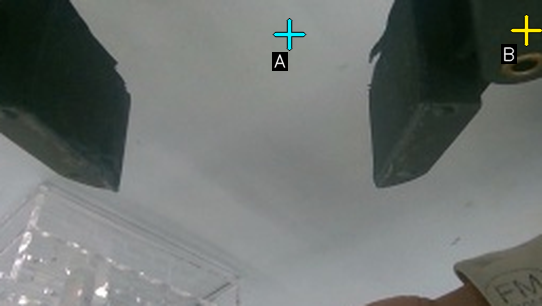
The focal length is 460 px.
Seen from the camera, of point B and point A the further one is point A.
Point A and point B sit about 153 mm from each other.
